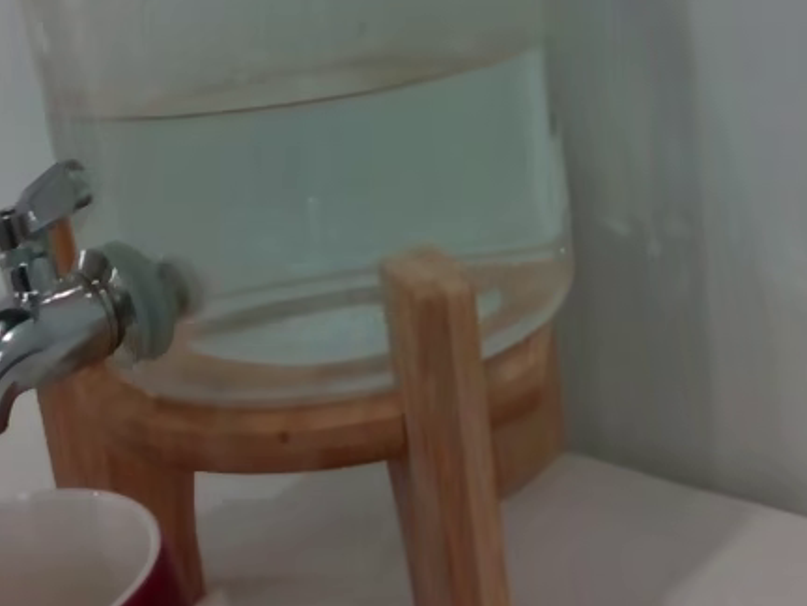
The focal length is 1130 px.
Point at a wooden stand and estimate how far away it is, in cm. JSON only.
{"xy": [467, 429], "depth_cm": 26.0}
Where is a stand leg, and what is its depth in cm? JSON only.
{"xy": [447, 500], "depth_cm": 26.6}
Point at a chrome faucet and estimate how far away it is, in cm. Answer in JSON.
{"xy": [60, 322], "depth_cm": 28.5}
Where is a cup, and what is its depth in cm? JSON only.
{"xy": [53, 554], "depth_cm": 29.5}
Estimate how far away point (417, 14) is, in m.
0.291
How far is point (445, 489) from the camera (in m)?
0.266
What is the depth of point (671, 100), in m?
0.397
